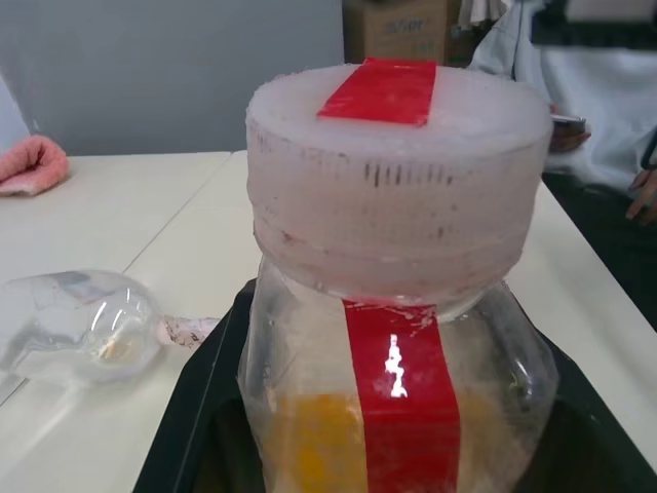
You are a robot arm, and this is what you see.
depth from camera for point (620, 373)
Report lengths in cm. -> 24.7
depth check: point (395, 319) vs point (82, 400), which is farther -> point (82, 400)
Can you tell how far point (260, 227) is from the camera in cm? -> 6.2
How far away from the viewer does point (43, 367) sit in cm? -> 24.1
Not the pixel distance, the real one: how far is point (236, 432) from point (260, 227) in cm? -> 3.2
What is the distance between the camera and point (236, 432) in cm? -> 6.2
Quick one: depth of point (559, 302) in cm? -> 30.3
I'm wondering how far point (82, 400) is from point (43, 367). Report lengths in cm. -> 3.0
